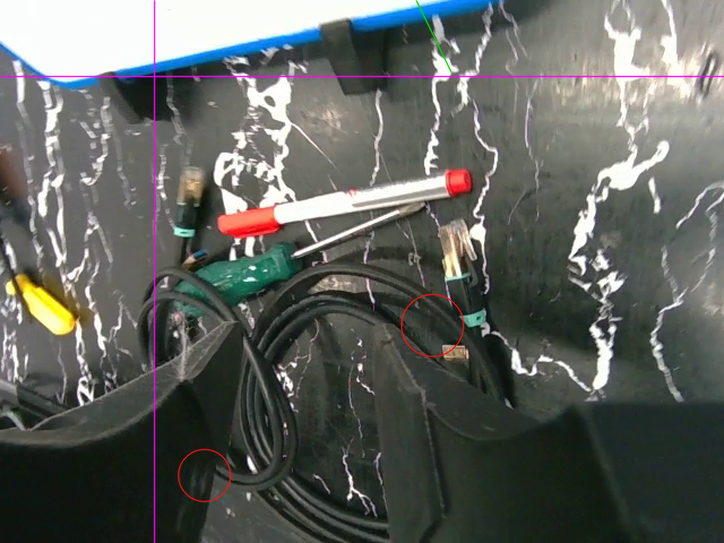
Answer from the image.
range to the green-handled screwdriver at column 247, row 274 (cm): 25.5
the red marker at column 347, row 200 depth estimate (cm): 23.3
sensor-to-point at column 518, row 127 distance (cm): 19.4
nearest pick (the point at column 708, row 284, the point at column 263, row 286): point at column 708, row 284
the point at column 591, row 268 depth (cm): 19.1
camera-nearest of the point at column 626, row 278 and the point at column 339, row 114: point at column 626, row 278
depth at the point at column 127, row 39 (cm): 23.8
